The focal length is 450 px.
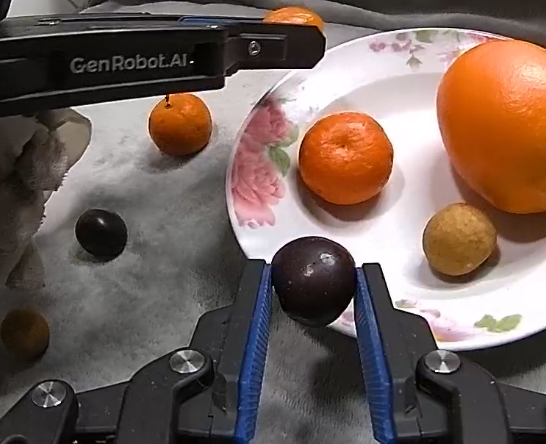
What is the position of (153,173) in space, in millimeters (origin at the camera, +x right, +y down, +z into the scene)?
(-68, -26, 252)

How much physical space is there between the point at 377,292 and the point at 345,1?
27.3 cm

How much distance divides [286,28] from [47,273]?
17.7 cm

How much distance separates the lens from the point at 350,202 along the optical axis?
0.616 ft

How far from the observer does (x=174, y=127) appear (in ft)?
0.78

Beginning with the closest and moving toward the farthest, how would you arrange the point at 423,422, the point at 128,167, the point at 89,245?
the point at 423,422, the point at 89,245, the point at 128,167

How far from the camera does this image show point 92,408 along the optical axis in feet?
0.24

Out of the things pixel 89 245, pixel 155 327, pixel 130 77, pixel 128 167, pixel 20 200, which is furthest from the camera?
pixel 128 167

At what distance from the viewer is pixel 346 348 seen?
0.534 feet

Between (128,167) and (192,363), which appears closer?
(192,363)

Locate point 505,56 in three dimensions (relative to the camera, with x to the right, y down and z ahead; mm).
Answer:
(87, -60, 145)

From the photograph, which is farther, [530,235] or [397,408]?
[530,235]

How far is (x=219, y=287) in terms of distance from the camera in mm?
196

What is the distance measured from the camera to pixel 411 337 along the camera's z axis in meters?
0.09

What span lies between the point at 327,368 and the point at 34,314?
0.14 metres

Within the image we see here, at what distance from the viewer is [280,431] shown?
149 mm

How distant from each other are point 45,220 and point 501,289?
9.62 inches

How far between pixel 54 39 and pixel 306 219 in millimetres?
127

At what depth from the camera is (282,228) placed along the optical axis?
18.1cm

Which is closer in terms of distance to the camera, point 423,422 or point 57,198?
point 423,422

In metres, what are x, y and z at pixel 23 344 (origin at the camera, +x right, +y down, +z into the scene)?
(-0.114, 0.059, 0.181)

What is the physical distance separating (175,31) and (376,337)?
0.282 feet

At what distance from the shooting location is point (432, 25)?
268 millimetres
